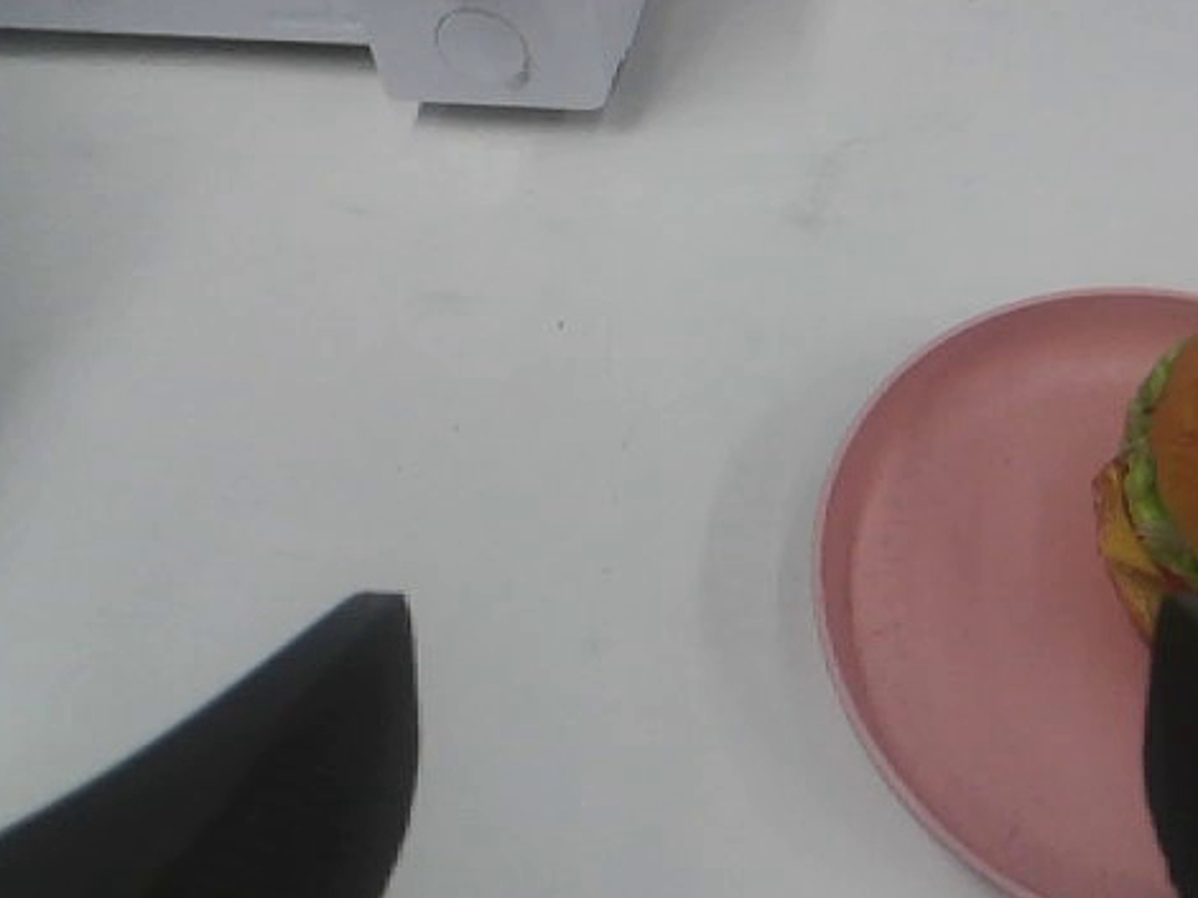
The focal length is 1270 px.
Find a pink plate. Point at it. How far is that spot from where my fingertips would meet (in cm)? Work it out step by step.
Where the fingertips would meet: at (788, 680), depth ≈ 12.0 cm
Pink plate: at (985, 654), depth ≈ 37.2 cm
Forward = object depth - fingertip depth = 37.2 - 12.0 = 25.2 cm
Right of the fingertips ≈ 5.8 cm
Down from the fingertips ≈ 5.8 cm
Total distance = √(forward² + right² + down²) = √(25.2² + 5.8² + 5.8²) = 26.5 cm
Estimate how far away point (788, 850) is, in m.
0.34
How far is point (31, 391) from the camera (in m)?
0.45
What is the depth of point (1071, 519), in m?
0.40
